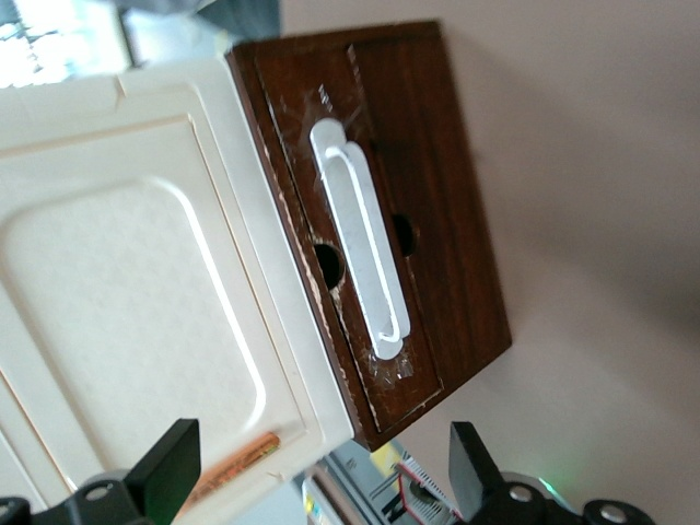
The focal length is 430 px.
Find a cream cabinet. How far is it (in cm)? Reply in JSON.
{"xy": [119, 273], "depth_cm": 28.2}
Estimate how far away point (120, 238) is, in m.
0.28
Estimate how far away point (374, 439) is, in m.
0.38
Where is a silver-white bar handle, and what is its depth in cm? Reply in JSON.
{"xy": [358, 241], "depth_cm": 34.7}
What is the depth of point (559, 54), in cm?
32.0
